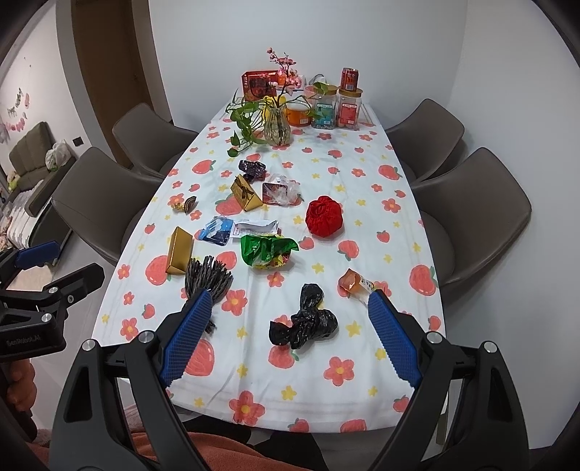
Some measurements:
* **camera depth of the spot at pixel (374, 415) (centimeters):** 26.7
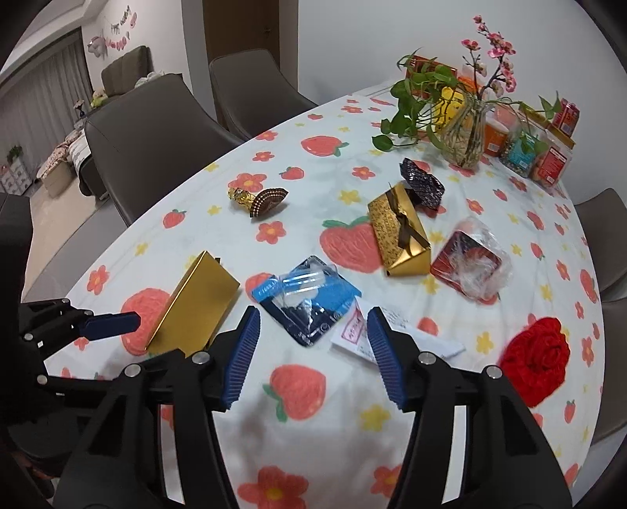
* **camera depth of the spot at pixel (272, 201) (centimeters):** 27.1
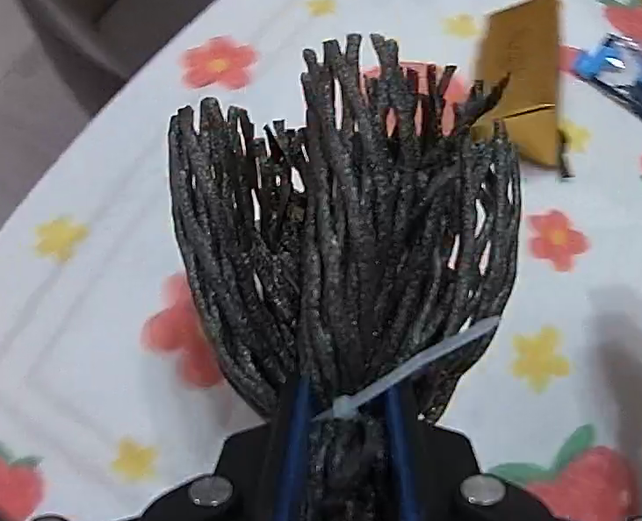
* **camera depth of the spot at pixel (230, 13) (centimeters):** 30.9
